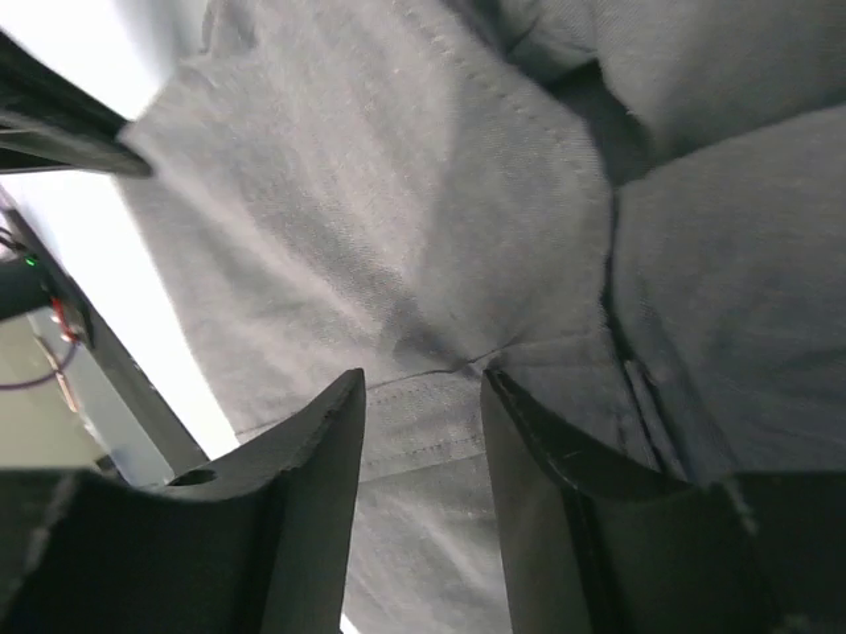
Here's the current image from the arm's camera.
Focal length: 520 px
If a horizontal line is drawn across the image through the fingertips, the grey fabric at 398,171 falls above it.
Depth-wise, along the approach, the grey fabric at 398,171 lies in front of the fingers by 41 mm.
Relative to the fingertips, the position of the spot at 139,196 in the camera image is higher.
